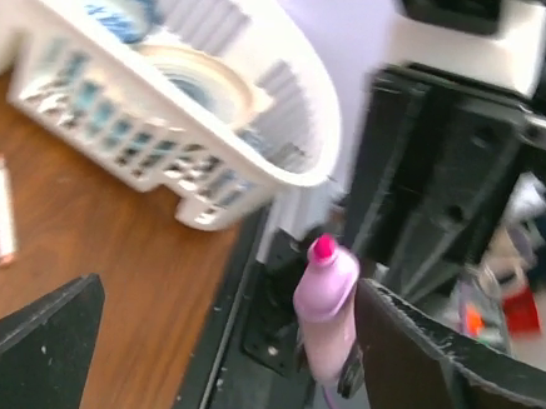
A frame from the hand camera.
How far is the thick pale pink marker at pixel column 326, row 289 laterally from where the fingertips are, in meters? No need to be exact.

0.04 m to the right.

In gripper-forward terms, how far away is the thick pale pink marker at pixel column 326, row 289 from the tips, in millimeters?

23 mm.

